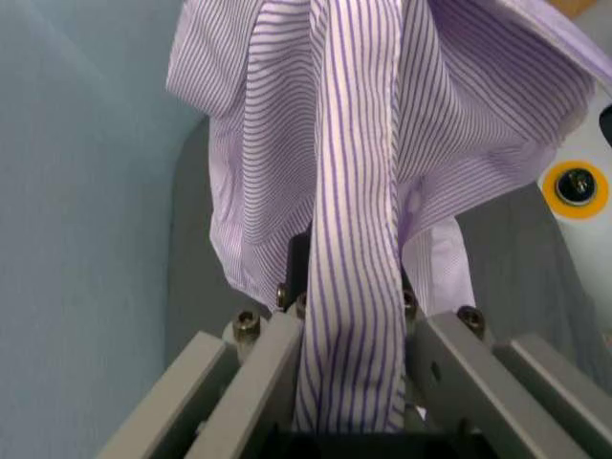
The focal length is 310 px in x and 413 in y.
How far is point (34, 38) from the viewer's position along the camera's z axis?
501 millimetres

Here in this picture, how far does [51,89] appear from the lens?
19.85 inches

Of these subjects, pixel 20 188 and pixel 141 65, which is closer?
pixel 20 188

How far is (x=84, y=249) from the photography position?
49.4 cm

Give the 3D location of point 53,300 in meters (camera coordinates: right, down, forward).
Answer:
(-0.355, 0.073, 0.436)

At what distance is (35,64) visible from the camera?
49.2 centimetres

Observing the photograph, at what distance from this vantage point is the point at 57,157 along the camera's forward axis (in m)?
0.487

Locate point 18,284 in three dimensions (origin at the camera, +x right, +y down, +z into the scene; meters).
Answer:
(-0.372, 0.052, 0.401)

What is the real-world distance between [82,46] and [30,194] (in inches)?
9.34

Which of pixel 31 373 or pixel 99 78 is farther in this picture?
pixel 99 78

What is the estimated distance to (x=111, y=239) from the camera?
54.2cm

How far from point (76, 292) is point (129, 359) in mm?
123

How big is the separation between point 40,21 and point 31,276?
0.327 m

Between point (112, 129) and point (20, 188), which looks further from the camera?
point (112, 129)

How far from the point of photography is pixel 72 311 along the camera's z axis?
45.7cm

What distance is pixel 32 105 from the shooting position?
473 millimetres

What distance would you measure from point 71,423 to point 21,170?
0.906 ft

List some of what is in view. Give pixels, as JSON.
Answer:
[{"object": "shirt", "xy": [349, 315]}]
